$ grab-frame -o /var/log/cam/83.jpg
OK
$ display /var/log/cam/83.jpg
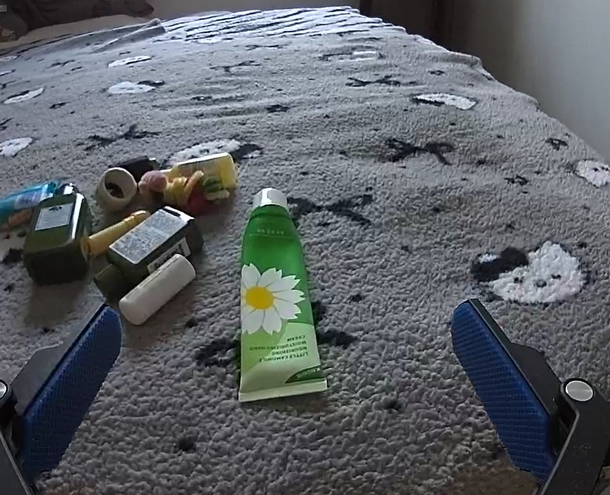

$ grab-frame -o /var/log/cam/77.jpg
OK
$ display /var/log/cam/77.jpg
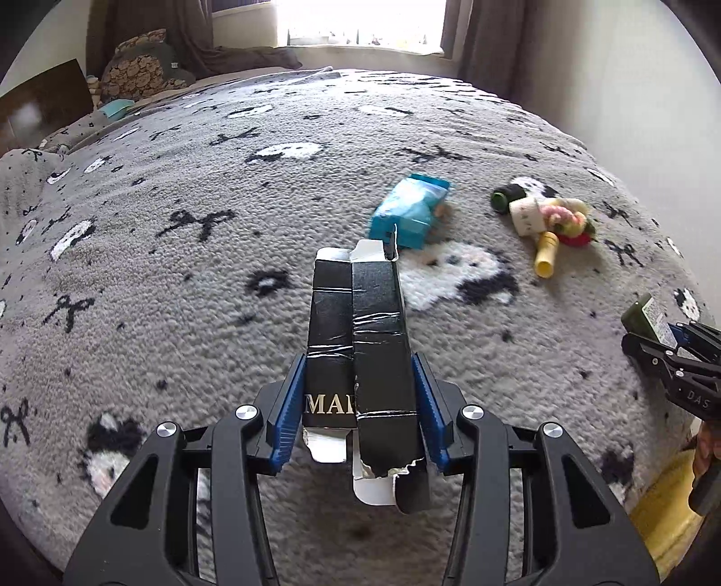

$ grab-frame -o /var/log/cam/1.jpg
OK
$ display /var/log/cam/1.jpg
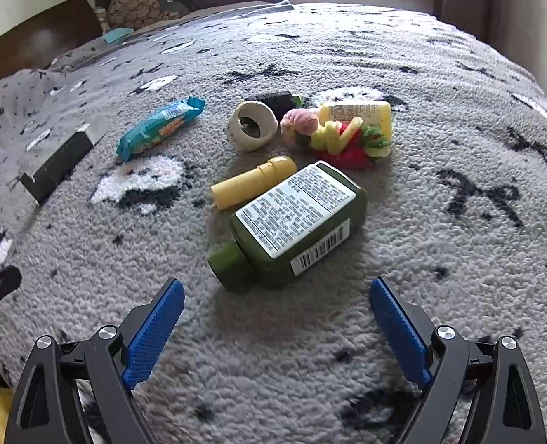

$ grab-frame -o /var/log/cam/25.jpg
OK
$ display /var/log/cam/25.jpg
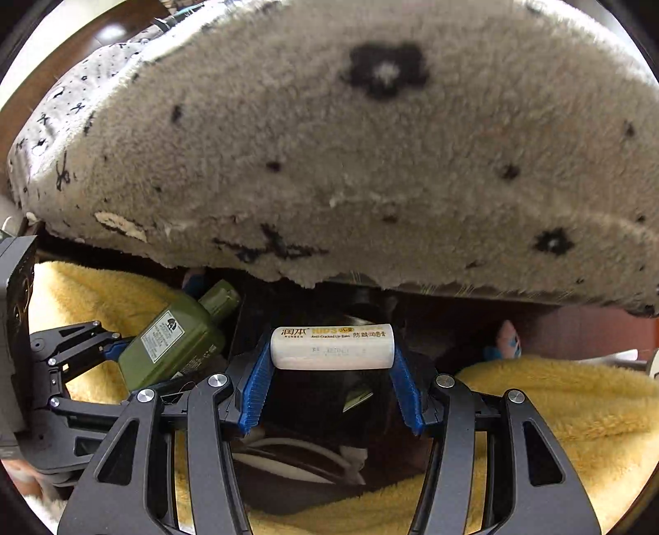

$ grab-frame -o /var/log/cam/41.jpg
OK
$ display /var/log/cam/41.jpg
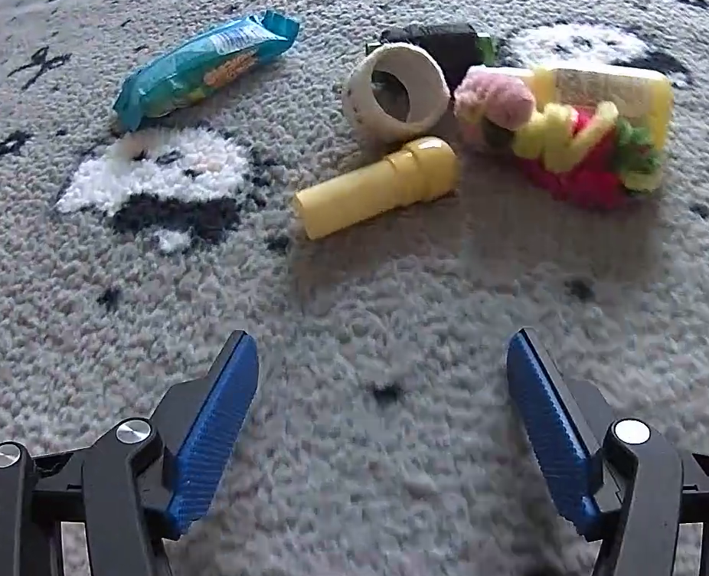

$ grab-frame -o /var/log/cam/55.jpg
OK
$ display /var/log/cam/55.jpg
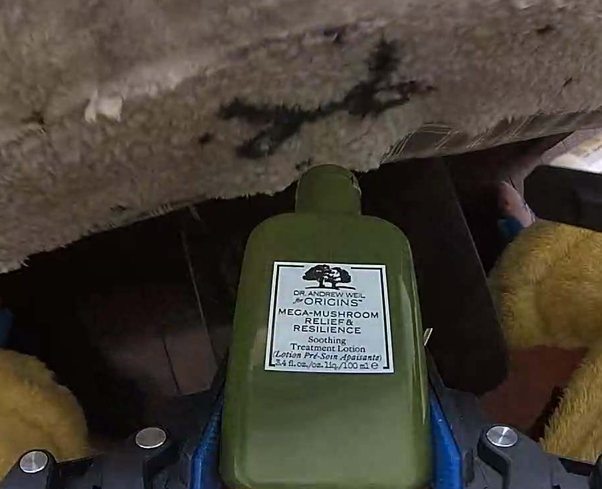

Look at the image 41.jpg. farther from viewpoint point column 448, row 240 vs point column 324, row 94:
Point column 324, row 94.
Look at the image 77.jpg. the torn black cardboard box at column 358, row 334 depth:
0.10 metres.
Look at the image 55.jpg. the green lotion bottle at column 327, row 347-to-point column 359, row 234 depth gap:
0.02 metres.
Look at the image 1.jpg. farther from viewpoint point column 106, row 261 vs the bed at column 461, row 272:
Point column 106, row 261.
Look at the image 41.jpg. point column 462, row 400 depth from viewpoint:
0.12 metres.
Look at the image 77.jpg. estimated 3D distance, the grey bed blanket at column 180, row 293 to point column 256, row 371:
0.08 metres.
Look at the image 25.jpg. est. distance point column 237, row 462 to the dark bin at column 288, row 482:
0.08 metres.
